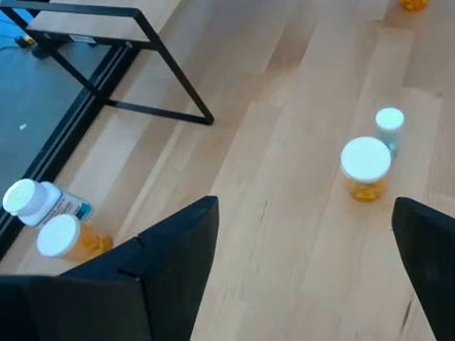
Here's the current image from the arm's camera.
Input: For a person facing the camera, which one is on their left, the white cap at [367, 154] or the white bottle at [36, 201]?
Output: The white cap.
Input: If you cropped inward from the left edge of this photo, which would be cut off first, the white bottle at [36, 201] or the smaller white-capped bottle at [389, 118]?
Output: The white bottle.
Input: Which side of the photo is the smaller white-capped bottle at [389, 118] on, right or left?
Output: Right.
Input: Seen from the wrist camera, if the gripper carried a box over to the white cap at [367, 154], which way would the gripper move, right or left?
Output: Right.
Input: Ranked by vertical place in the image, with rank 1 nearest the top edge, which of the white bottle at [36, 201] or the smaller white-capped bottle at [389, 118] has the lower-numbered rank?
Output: The smaller white-capped bottle.
